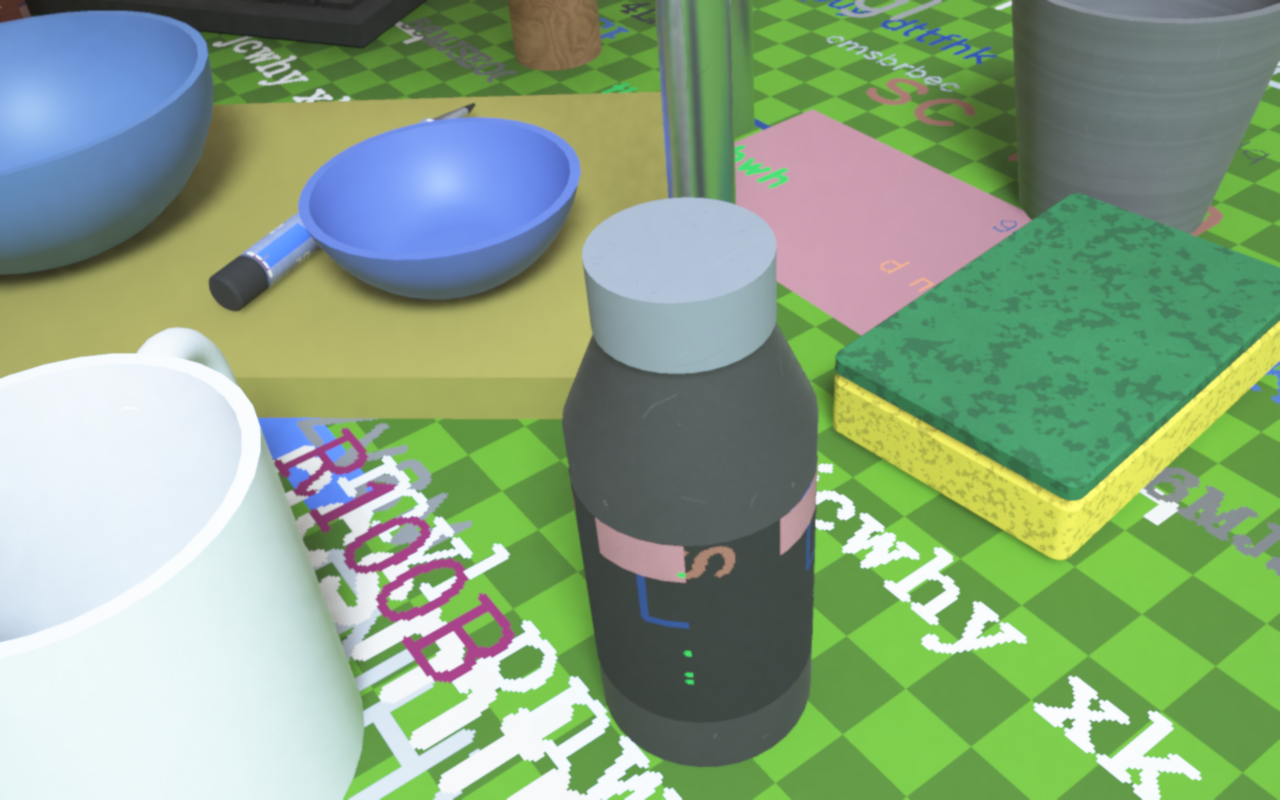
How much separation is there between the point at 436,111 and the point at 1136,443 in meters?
0.282

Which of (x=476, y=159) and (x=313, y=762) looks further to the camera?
(x=476, y=159)

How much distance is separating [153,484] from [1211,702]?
21.8cm

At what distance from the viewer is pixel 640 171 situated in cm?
39.1

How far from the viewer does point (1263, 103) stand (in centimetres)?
42.4

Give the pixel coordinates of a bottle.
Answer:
(694, 483)

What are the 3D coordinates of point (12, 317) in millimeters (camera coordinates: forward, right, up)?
(351, -187, 25)

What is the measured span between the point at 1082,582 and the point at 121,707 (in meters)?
0.196

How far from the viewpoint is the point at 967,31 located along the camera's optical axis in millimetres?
491

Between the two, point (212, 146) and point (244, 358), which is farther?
point (212, 146)

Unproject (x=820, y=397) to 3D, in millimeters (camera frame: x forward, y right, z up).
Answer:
(317, 49, 1)

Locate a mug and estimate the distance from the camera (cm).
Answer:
(189,639), 18.3 cm

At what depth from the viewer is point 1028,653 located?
24.8cm

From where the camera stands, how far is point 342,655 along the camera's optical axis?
23.8 centimetres

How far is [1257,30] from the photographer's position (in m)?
0.306

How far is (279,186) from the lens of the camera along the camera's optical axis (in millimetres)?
402

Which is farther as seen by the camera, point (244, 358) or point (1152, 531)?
point (244, 358)

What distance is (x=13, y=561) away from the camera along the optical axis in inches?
9.17

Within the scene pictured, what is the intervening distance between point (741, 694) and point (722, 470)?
56 mm
